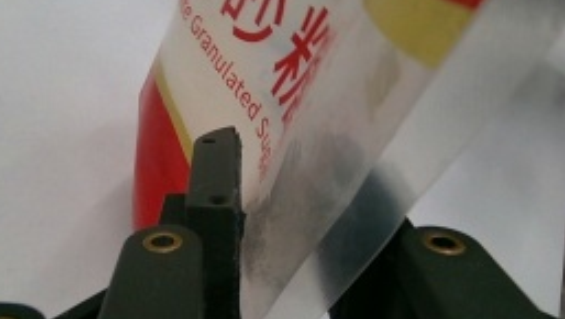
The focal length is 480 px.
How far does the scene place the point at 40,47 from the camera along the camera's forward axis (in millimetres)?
200

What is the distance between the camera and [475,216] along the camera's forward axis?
28.0 cm

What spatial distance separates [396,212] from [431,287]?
1.2cm

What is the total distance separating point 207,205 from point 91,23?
0.594ft

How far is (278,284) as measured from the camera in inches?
3.44

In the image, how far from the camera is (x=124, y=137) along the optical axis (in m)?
0.196

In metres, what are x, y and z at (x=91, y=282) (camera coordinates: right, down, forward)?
(-0.066, 0.043, 0.157)

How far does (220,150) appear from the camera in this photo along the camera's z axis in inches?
3.80

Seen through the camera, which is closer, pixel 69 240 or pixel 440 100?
pixel 440 100

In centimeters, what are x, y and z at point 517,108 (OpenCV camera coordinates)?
(17.1, -3.7, 37.3)

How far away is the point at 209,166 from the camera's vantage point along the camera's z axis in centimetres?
9.1

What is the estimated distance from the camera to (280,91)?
9.9 centimetres

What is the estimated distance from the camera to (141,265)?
6.7 cm

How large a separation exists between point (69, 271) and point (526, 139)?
0.316m

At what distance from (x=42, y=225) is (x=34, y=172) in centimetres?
2.2

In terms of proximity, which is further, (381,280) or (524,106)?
(524,106)

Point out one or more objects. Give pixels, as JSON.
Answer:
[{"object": "granulated sugar pouch", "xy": [330, 86]}]

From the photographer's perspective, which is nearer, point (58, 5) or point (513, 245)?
point (58, 5)
